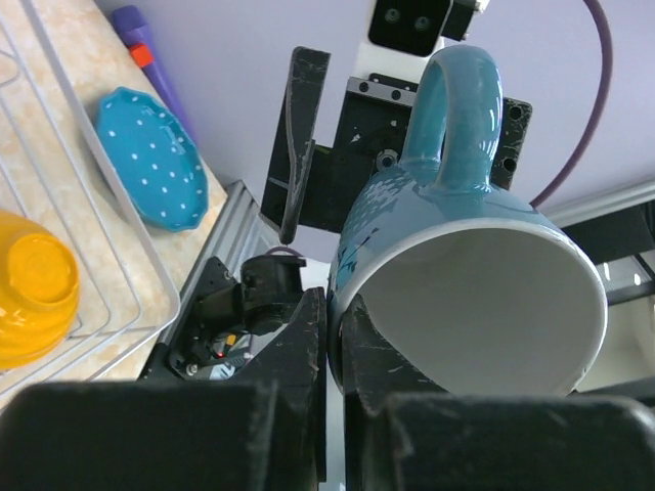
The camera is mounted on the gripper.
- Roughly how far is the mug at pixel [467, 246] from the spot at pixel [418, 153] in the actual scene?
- About 4.2 centimetres, straight-line.
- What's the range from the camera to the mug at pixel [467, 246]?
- I'd say 17.6 centimetres.
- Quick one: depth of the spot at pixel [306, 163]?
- 22.1 centimetres.
